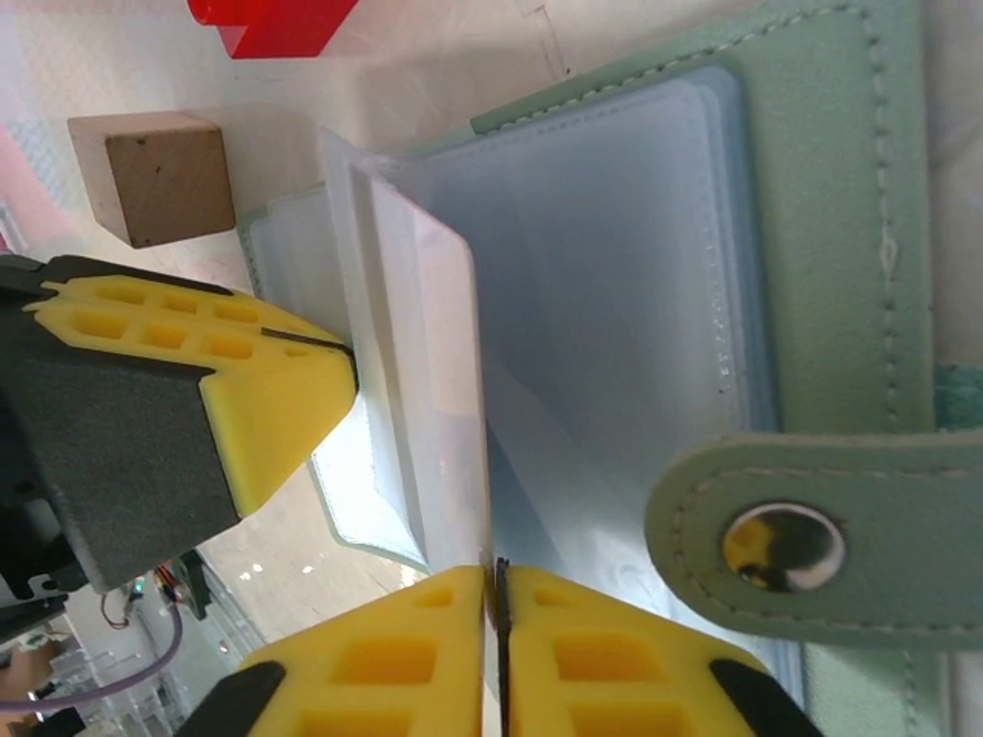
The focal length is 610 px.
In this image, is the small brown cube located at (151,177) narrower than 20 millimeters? no
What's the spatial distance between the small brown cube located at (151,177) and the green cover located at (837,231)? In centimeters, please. 16.1 centimeters
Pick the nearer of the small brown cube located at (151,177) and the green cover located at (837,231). the green cover
